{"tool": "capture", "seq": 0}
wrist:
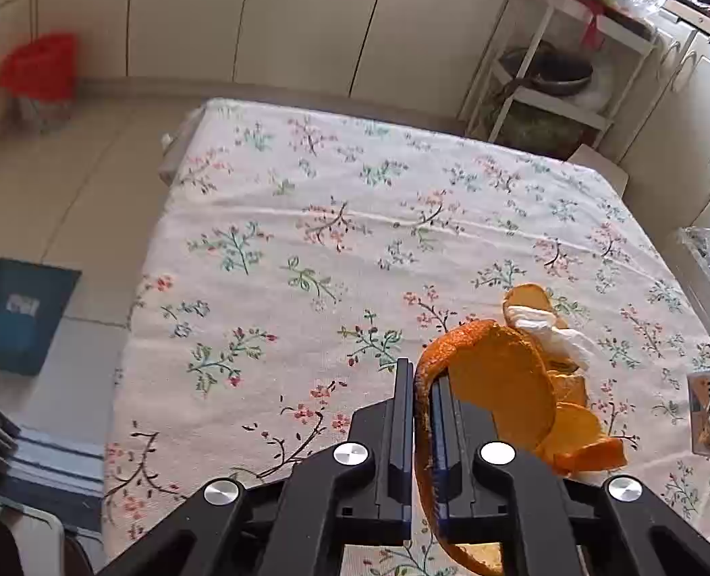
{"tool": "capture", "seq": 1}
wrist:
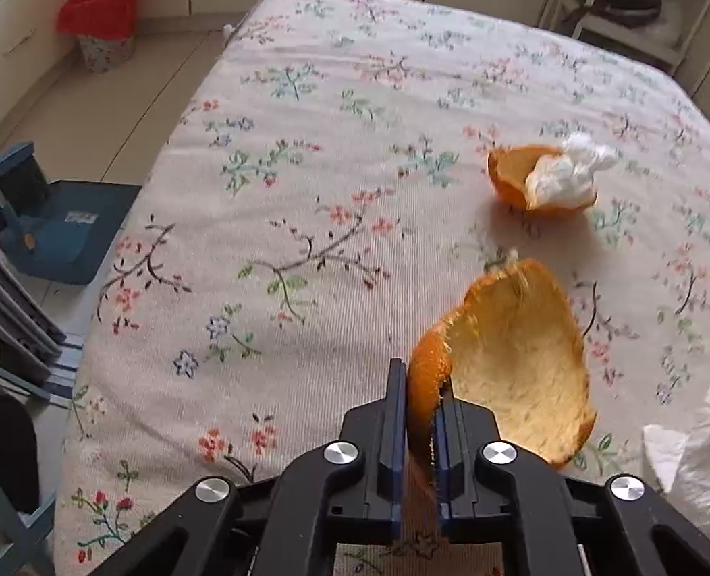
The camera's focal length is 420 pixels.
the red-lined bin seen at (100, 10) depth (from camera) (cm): 81
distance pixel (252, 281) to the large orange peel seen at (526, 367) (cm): 11
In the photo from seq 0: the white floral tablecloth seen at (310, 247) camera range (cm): 28
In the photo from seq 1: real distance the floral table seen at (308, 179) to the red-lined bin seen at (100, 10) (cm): 118
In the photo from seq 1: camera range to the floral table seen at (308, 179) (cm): 20
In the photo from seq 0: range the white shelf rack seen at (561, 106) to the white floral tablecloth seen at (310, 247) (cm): 100
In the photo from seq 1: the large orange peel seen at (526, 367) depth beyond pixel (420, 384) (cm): 2
